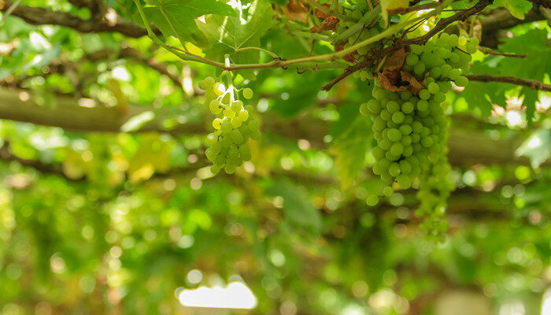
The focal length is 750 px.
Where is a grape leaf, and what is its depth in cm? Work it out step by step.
Pixel: (352, 150)
Edge pixels: (342, 187), (356, 106)
Size in the image = √((356 - 342)² + (187 - 106)²) = 82 px
Physical size ≈ 14.9 cm
Depth = focal length · physical size / size in the image = 750 · 14.9 / 82 = 136.3 cm
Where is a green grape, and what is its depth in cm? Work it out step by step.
Pixel: (228, 127)
Edge pixels: (220, 82), (233, 172)
Size in the image = √((233 - 220)² + (172 - 82)²) = 91 px
Physical size ≈ 10.5 cm
Depth = focal length · physical size / size in the image = 750 · 10.5 / 91 = 86.5 cm
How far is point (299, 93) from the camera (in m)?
1.566
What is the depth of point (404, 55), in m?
0.874
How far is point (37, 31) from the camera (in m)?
1.529
